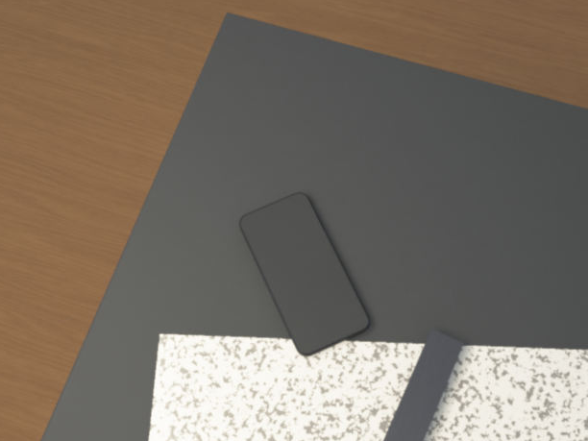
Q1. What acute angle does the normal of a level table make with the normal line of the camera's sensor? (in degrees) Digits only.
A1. 22

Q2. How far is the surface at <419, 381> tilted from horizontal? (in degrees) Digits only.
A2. 0

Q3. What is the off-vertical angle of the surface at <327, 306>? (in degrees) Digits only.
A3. 90

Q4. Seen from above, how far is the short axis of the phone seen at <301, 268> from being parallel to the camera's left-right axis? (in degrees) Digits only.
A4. 21

